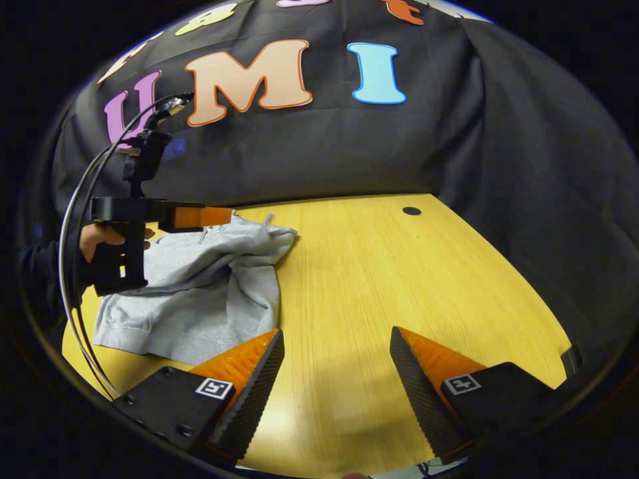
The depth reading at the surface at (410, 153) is 597 mm.
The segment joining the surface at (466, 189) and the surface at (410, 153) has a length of 298 mm.
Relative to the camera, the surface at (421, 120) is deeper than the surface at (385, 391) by 344 mm.
